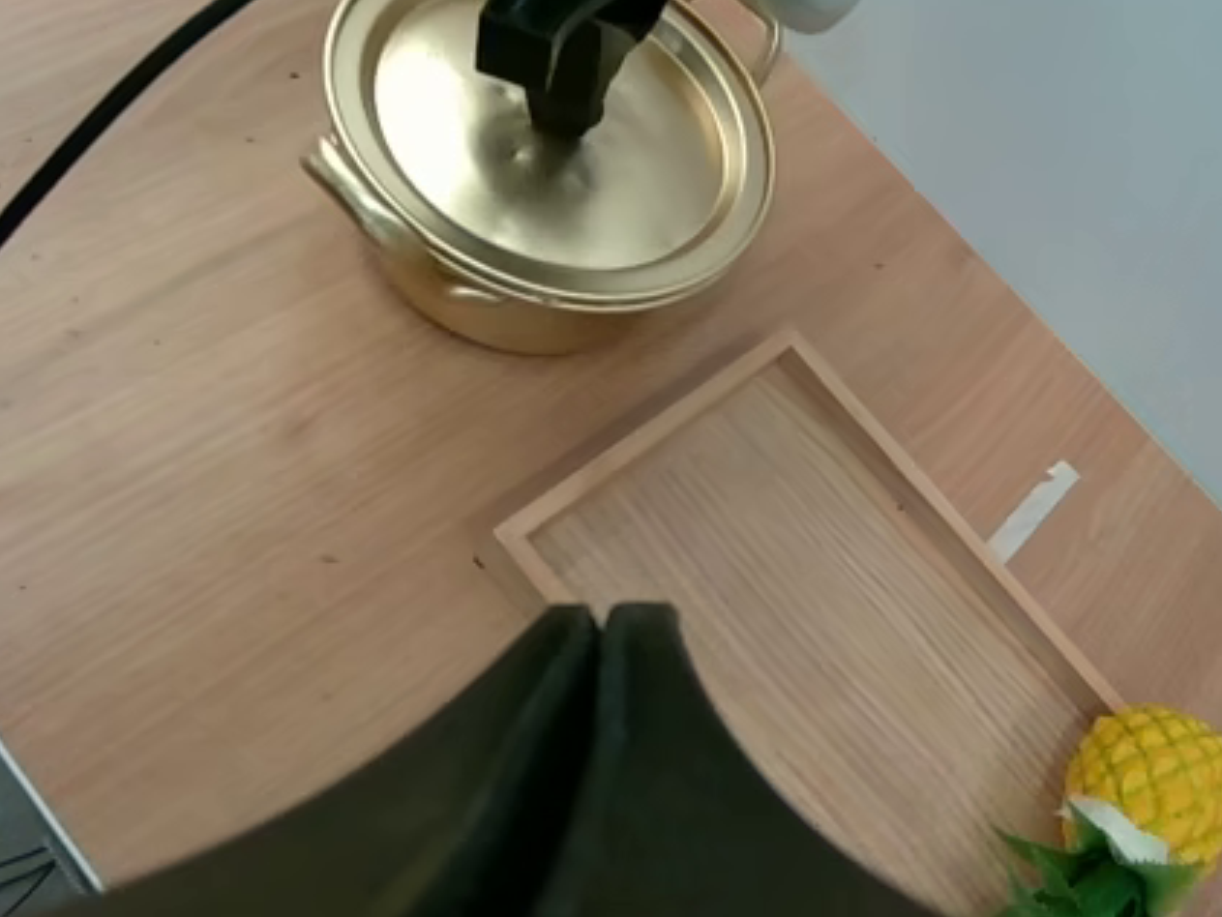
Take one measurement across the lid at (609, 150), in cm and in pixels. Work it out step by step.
Real size ~ 16.4 cm
Endpoints: (327, 69), (768, 196)
Size in the image = sqrt((768 - 327)**2 + (196 - 69)**2) = 459 px
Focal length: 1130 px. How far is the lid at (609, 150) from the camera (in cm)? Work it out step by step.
Depth = focal length * real size / size in the image = 1130 * 16.4 / 459 = 40.4 cm
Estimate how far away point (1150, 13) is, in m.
0.461
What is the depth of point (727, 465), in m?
0.441
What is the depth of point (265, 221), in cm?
42.4
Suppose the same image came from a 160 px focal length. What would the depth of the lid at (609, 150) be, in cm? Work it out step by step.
Depth = focal length * real size / size in the image = 160 * 16.4 / 459 = 5.7 cm
